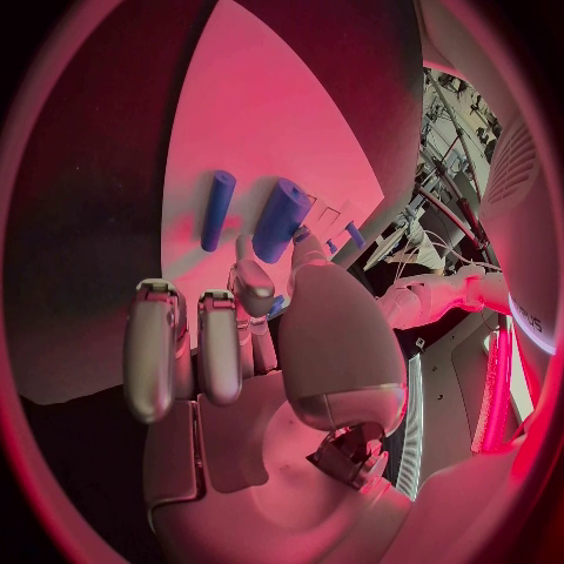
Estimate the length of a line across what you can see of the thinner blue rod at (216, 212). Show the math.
Physical size ~ 5.3 cm
Opposite edges: (209, 252), (225, 171)
Size in the image = sqrt((225 - 209)**2 + (252 - 171)**2) = 83 px
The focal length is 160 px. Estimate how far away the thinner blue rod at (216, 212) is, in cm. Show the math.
Depth = focal length * physical size / size in the image = 160 * 5.3 / 83 = 10.2 cm
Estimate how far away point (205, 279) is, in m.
0.165
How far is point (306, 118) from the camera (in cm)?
9.2
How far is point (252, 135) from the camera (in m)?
0.085
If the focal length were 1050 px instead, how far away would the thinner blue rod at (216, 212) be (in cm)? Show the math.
Depth = focal length * physical size / size in the image = 1050 * 5.3 / 83 = 67.0 cm
